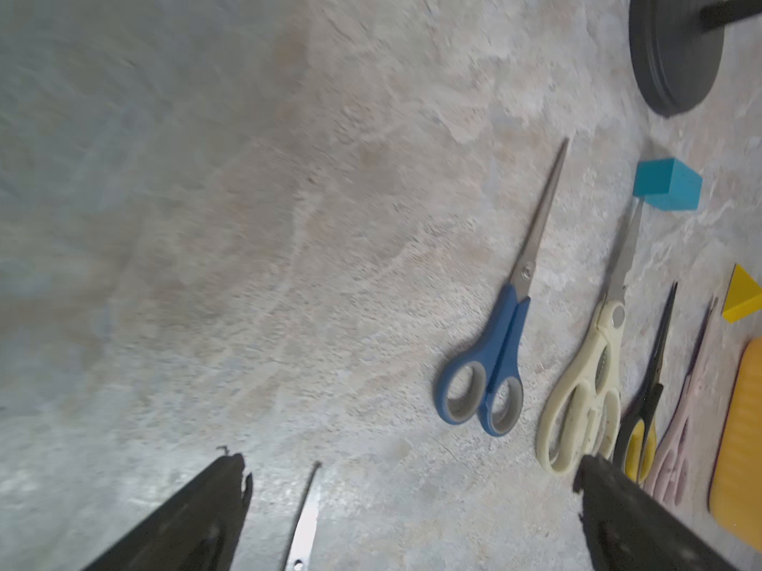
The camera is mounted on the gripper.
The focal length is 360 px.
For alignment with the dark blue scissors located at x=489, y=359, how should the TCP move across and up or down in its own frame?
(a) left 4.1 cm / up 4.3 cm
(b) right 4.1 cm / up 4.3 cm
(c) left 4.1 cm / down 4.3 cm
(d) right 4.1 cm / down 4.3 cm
d
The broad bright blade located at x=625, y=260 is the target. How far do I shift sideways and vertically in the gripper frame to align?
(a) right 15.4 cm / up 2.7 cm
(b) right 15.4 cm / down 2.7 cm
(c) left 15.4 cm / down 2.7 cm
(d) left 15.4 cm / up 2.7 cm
b
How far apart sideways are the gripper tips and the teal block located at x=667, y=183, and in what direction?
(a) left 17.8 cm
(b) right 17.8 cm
b
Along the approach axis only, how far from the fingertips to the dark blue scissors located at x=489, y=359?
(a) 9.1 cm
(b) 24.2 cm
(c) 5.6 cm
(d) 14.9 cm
a
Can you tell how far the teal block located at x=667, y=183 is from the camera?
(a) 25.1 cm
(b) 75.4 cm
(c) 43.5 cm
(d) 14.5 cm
a
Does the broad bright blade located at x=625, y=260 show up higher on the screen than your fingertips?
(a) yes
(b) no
a
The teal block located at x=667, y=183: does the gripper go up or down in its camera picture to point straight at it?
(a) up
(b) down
a
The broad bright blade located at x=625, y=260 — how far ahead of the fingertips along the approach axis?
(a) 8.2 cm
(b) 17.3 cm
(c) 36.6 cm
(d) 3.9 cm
b
